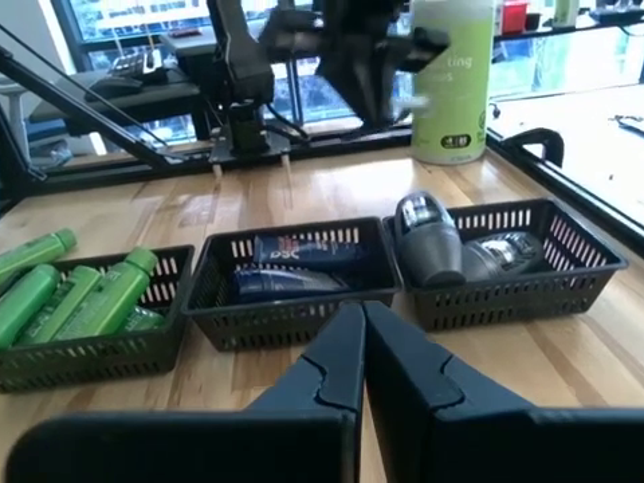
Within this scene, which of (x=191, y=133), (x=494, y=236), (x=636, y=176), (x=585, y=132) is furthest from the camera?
(x=585, y=132)

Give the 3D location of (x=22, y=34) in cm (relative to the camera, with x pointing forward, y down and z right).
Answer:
(292.5, -139.3, -201.5)

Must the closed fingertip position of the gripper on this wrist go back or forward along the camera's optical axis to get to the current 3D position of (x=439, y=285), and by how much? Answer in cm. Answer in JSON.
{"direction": "forward", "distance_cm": 18.0}

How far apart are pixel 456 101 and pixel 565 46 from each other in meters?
3.593

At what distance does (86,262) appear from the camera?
369 mm

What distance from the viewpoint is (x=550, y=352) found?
0.981ft

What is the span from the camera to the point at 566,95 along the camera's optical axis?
3.556m

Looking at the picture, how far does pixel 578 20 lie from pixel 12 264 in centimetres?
254.2

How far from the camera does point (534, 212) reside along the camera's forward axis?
38.3cm

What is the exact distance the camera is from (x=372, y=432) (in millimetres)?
262

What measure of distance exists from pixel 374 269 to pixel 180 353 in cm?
16.9

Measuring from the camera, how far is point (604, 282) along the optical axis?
299mm

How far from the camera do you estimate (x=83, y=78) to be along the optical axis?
1.174 metres

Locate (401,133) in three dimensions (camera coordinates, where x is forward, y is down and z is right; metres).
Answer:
(0.691, -0.171, 0.127)

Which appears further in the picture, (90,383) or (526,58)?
(526,58)

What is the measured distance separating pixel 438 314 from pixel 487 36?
15.49 inches

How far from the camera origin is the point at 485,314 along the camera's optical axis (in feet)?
1.034

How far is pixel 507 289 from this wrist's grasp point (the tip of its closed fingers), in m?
0.222

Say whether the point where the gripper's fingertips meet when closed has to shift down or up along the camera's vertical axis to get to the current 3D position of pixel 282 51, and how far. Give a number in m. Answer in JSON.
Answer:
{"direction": "up", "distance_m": 0.185}

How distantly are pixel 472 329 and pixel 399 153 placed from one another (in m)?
0.392

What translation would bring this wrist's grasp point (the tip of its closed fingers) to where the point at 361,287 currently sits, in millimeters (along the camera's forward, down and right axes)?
(255, 20, 21)

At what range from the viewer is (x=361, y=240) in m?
0.388

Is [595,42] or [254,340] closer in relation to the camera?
[254,340]

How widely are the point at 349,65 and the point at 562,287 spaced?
24.6 cm

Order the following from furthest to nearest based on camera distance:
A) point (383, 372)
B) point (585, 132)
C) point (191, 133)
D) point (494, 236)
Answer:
1. point (585, 132)
2. point (191, 133)
3. point (494, 236)
4. point (383, 372)

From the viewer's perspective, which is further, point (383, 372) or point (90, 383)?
point (90, 383)

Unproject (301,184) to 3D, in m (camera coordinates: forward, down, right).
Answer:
(0.601, -0.078, -0.028)
